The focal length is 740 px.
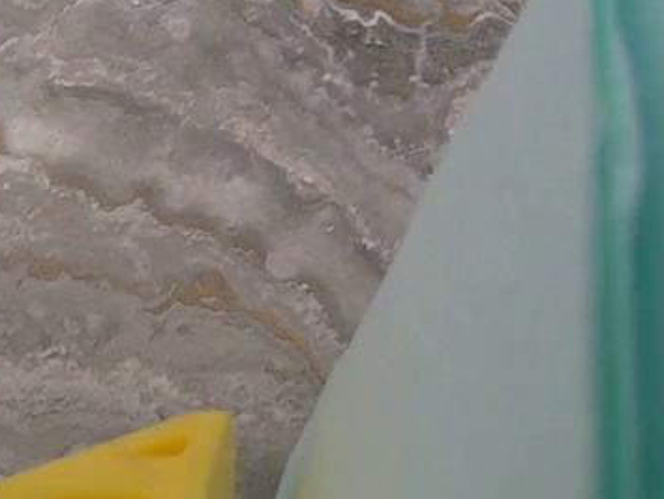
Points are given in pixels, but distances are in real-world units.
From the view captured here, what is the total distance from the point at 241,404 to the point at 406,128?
62mm

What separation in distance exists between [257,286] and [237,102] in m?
0.038

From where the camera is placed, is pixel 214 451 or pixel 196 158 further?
pixel 196 158

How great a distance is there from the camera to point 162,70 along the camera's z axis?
0.477 ft

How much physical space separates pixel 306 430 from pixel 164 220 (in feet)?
0.150

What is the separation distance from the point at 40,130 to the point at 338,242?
0.062 m

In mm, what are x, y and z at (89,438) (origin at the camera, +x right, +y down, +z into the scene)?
(-41, 31, 124)

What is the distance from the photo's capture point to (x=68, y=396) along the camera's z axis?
12.6 cm

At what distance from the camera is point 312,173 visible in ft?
0.468

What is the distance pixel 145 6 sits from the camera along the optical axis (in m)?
0.149

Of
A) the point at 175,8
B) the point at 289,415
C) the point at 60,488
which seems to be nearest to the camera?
the point at 60,488

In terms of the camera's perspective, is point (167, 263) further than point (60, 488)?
Yes

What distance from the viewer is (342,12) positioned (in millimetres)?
155

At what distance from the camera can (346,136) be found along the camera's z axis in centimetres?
14.6

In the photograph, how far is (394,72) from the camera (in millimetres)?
152

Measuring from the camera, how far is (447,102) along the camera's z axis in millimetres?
151

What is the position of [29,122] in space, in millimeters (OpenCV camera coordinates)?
(-59, -25, 139)

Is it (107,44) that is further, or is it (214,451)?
(107,44)

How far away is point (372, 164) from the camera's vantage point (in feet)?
0.476

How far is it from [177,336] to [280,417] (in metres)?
0.023

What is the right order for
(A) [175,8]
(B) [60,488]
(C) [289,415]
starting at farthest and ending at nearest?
(A) [175,8], (C) [289,415], (B) [60,488]

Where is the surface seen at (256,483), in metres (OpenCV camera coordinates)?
(-0.013, 0.038, 0.126)
